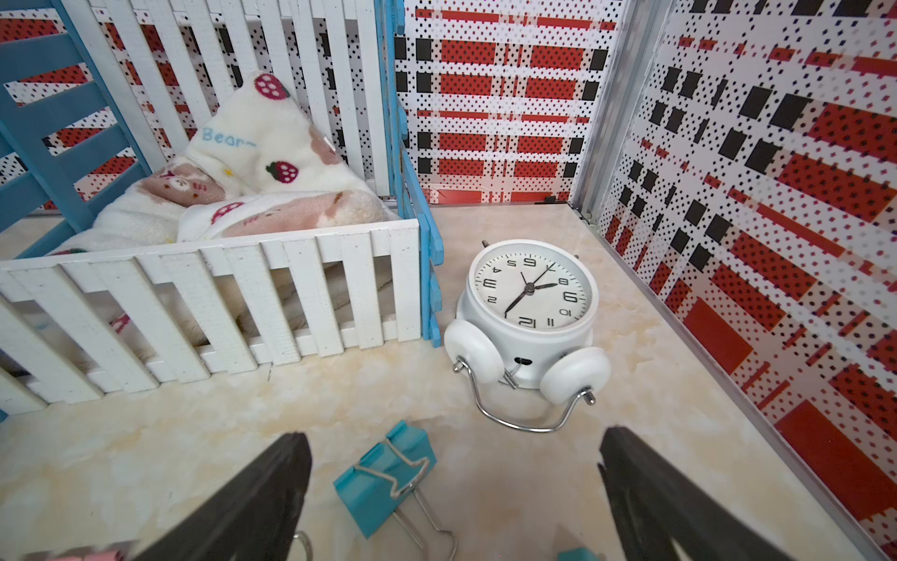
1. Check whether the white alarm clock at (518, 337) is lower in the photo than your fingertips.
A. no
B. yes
A
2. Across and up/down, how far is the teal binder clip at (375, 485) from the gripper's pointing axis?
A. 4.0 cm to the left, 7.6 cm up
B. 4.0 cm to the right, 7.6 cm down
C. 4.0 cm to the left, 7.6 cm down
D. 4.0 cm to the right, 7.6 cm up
C
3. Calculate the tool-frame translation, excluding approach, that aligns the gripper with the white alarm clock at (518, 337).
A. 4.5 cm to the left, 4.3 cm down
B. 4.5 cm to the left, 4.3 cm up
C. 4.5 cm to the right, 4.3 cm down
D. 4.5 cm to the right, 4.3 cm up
C
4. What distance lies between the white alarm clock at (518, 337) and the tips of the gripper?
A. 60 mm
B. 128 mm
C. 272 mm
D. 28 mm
B
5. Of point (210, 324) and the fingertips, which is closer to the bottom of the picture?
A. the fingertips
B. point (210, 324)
A
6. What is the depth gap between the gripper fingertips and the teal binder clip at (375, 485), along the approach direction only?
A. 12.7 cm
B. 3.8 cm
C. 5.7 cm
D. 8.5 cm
B
